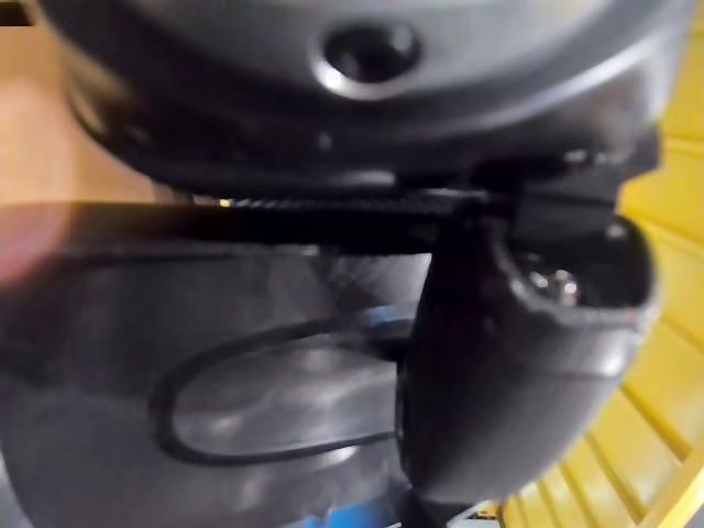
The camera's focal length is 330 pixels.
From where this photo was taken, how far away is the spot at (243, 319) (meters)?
about 0.08 m

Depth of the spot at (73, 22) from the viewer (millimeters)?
about 41 mm

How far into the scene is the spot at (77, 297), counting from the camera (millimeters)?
about 66 mm

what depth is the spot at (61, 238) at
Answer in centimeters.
about 6 cm

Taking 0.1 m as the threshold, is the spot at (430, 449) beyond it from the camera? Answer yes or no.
no

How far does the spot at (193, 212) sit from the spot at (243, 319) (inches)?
about 1 in

